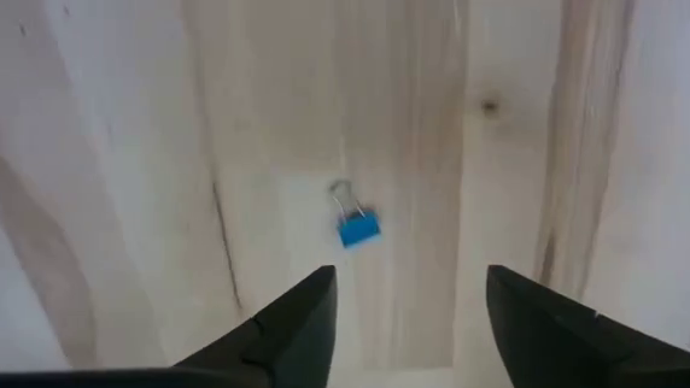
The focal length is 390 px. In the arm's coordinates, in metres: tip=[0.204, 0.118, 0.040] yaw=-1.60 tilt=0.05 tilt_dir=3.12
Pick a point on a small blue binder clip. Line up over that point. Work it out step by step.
Small blue binder clip: at (356, 227)
Spot straight below the gripper: (410, 207)
Error right in the picture ≈ -0.022 m
Error up in the picture ≈ -0.007 m
Picture right, in the arm's axes = (cos(yaw), sin(yaw)) = (cos(-1.60), sin(-1.60)) = (-0.029, -1.000)
Picture up, in the arm's axes = (-sin(yaw), cos(yaw)) = (1.000, -0.029)
Move = error right × picture right + error up × picture up = -0.022 × (-0.029, -1.000) + (-0.007) × (1.000, -0.029) = (-0.006, 0.022) m
New position = tip + move = (0.204, 0.118) + (-0.006, 0.022) = (0.198, 0.140) m
Distance to move = √((-0.006)² + 0.022²) = 0.023 m
Lined up already (within 0.02 m)? 0.023 ≥ 0.02, so no
